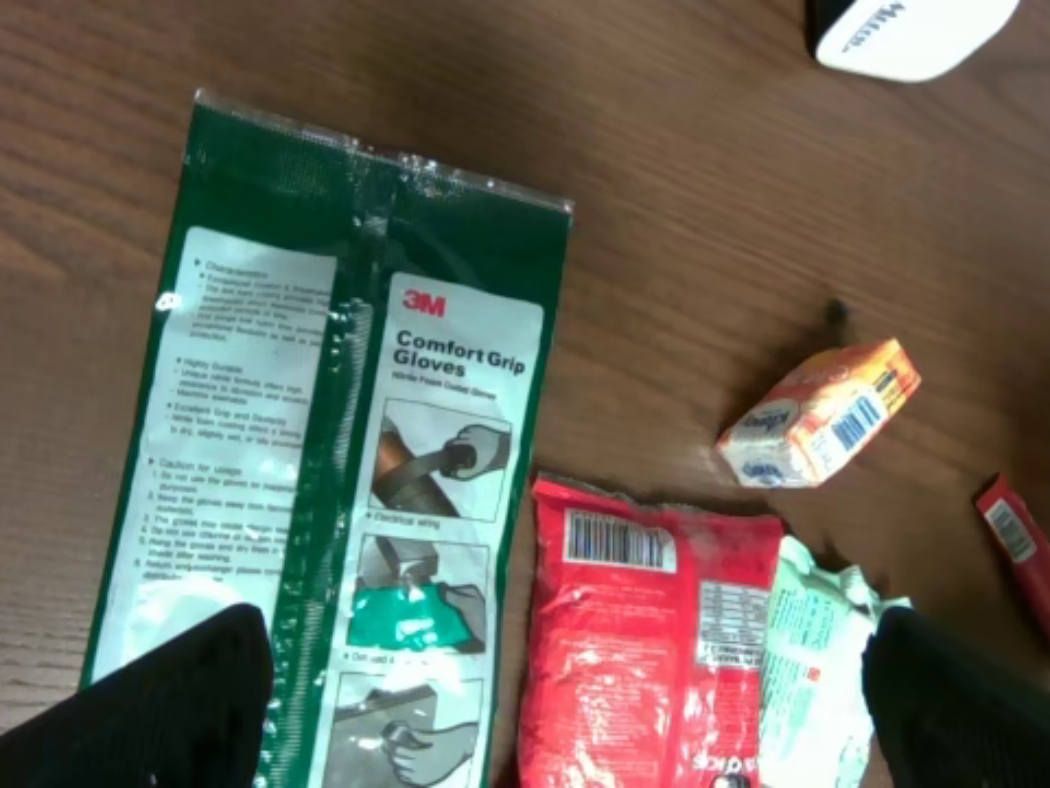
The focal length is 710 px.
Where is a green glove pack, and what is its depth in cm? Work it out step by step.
Pixel: (355, 298)
Edges: (135, 422), (522, 496)
Apparent span = sqrt((522 - 135)^2 + (496 - 422)^2) = 394 px
True span: about 13.4 cm
Depth = focal length * true span / apparent span = 710 * 13.4 / 394 = 24.1 cm
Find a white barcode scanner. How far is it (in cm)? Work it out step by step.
Pixel: (891, 40)
Edges: (814, 41), (987, 41)
Apparent span = 987 - 814 = 173 px
True span: about 8.9 cm
Depth = focal length * true span / apparent span = 710 * 8.9 / 173 = 36.5 cm
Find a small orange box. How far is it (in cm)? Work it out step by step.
Pixel: (823, 412)
Edges: (743, 485), (898, 344)
Apparent span = sqrt((898 - 743)^2 + (485 - 344)^2) = 210 px
True span: about 8.7 cm
Depth = focal length * true span / apparent span = 710 * 8.7 / 210 = 29.4 cm
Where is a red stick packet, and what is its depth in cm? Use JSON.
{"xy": [1042, 576], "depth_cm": 36.8}
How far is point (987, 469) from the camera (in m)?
0.382
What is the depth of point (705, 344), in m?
0.322
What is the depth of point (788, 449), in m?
0.272
